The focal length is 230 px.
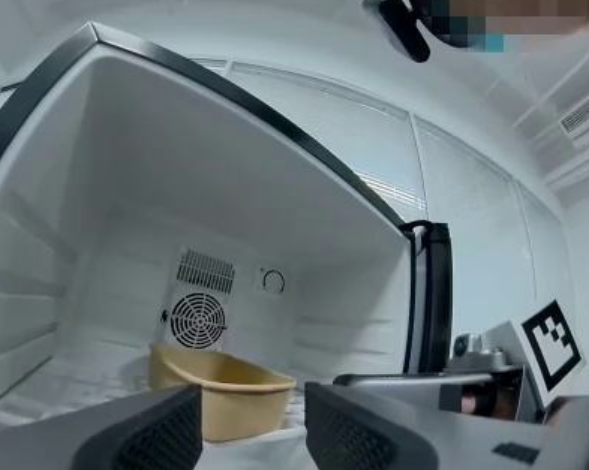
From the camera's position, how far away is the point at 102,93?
115 mm

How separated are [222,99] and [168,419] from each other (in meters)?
0.189

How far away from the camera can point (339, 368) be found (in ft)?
0.943

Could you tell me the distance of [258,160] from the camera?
198mm

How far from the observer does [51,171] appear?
0.312ft

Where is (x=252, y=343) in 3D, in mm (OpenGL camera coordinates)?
(-66, -178, -337)

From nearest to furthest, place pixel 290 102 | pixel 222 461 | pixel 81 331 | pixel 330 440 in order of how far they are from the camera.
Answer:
pixel 330 440
pixel 81 331
pixel 222 461
pixel 290 102

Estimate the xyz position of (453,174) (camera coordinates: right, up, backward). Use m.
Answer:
(0.948, 0.385, -1.267)

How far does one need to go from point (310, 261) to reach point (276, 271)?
0.068 metres

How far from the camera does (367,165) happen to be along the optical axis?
3.567 feet

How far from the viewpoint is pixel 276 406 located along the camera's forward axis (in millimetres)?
158

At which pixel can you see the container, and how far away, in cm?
(219, 391), 12.7 cm

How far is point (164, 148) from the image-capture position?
180mm

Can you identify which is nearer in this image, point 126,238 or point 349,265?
point 126,238

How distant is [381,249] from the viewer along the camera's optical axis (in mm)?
309

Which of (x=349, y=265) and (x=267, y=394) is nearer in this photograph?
(x=267, y=394)

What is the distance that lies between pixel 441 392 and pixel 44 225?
0.283 meters

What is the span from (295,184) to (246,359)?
0.279 m
